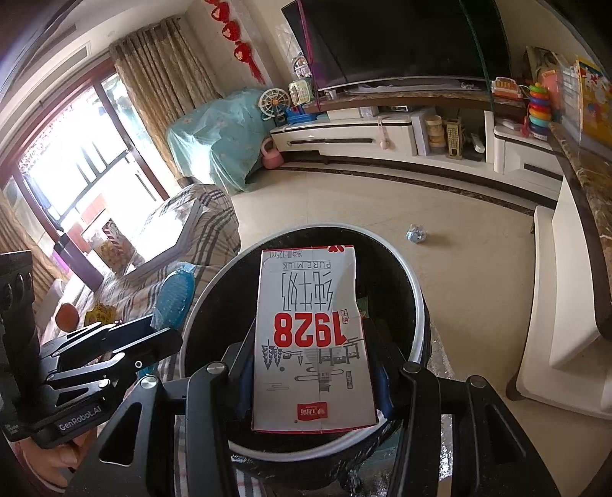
Query: How far does the crumpled wrapper at (416, 234) lie from the point of view of this shot, in centimetres? Digits only.
Result: 79.4
Query: The surface at (156, 255) vs the surface at (422, 306), which is nearer the lens?
Result: surface at (422, 306)
Query: Relative to the camera, is the surface at (318, 66) nearer than the surface at (210, 97)?
Result: Yep.
Query: Judge whether the surface at (210, 408) lies more than 3 centimeters away from the camera.
Result: Yep.
Query: Is the gap between the camera and the surface at (284, 116) smaller than 80 centimeters?
Result: Nope.
Query: Distance from camera to the surface at (128, 179): does it exceed 160 centimeters?
Result: Yep.
Query: Measure the surface at (284, 116) to the crumpled wrapper at (416, 234), straight line. Use centimetres. Digits only.
Result: 144.2
